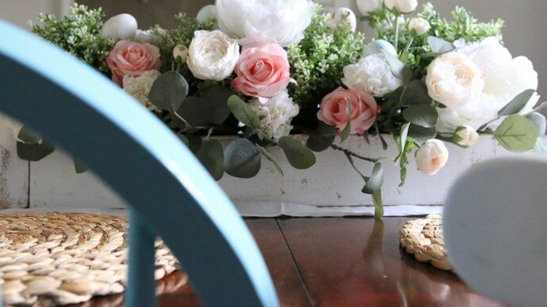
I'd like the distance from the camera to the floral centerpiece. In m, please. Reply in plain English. 1.42 meters.
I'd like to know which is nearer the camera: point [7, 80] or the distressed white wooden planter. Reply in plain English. Point [7, 80] is closest.
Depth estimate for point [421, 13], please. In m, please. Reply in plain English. That's 1.49 meters.
